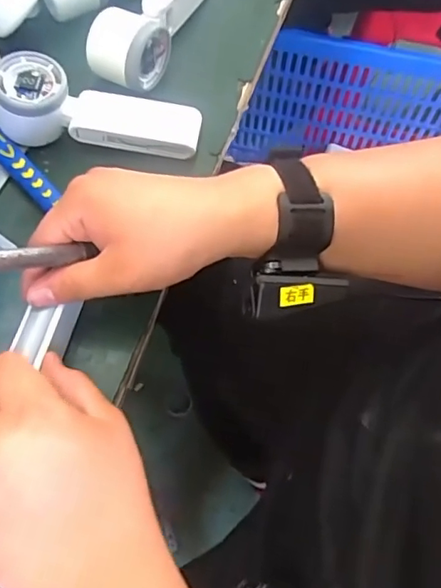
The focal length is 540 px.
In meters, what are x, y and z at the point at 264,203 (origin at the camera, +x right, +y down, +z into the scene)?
(0.025, -0.056, 0.325)

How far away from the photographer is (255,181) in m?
0.334

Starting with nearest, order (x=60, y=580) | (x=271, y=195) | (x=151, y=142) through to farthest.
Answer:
(x=60, y=580)
(x=271, y=195)
(x=151, y=142)

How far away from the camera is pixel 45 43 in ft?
1.743

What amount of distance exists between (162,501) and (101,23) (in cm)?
83.4

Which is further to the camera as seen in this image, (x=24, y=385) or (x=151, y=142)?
(x=151, y=142)

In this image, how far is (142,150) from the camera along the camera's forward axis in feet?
1.425

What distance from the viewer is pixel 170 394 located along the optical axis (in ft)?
3.586

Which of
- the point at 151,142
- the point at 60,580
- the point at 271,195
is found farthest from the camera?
the point at 151,142

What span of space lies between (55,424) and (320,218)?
0.193 m

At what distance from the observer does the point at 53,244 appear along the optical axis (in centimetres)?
32.5

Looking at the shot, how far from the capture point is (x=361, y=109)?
109.8 centimetres

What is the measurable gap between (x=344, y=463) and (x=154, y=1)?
40.4cm

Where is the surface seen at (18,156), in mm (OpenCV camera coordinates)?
(-163, -112, 413)

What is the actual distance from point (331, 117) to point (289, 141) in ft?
0.405

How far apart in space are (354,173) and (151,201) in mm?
136

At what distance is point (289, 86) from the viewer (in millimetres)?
1089

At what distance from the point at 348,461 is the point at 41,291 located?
0.758 feet

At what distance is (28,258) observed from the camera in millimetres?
309

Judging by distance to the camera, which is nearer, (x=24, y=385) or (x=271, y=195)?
(x=24, y=385)

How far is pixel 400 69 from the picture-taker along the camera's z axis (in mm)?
990

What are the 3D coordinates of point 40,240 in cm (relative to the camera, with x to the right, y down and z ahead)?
(-11.3, -3.4, 32.5)
